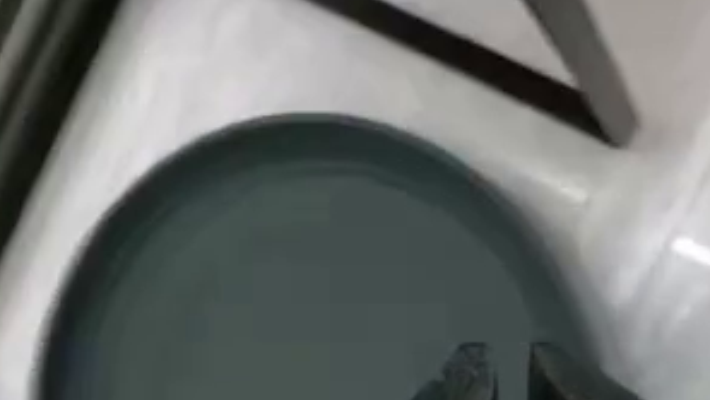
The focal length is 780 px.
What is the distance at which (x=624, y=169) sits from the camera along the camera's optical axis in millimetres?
231

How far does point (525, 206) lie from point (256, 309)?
0.10m

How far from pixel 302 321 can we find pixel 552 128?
109 mm

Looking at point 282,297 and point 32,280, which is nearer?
point 282,297

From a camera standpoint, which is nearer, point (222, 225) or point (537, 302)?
point (537, 302)

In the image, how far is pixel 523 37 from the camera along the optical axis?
0.25 meters

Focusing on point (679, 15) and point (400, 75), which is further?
point (400, 75)

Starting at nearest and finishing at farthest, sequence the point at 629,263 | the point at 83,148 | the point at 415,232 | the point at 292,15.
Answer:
the point at 629,263
the point at 415,232
the point at 292,15
the point at 83,148

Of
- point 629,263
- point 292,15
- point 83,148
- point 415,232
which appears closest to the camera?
point 629,263

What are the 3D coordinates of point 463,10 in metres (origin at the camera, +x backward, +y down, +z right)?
(-0.263, -0.063, 0.037)

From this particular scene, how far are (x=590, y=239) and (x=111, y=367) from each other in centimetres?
19.2

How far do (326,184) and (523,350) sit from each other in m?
0.09

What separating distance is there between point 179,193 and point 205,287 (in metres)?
0.04

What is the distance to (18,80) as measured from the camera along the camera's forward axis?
1.168 ft

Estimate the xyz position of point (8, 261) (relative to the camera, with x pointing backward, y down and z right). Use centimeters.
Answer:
(-35.2, 2.7, -14.7)

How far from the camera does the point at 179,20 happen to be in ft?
1.05

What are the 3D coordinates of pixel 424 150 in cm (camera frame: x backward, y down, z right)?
(-25.0, -1.6, 2.3)

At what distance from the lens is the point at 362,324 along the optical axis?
26.5 cm

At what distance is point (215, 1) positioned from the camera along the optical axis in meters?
0.31

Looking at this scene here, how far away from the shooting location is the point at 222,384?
0.29m

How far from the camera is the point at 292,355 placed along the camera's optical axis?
10.87 inches

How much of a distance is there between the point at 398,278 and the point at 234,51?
0.11 metres

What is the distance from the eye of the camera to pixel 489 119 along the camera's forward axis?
0.25 m
